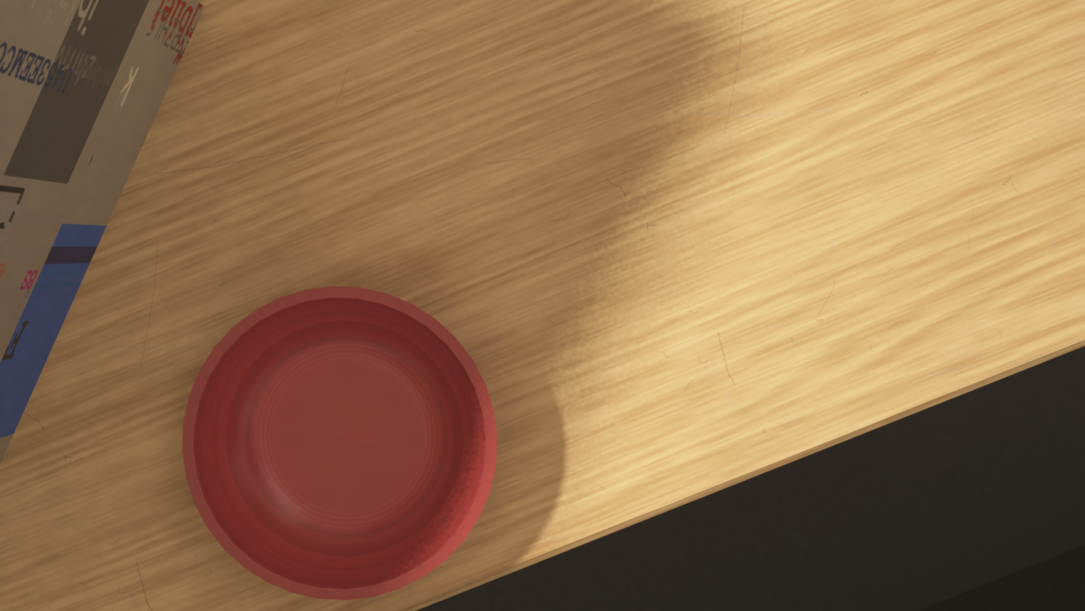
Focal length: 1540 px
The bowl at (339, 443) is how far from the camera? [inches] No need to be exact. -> 17 inches
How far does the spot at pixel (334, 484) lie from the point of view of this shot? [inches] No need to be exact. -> 17 inches
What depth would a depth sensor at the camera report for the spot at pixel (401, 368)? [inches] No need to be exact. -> 17 inches
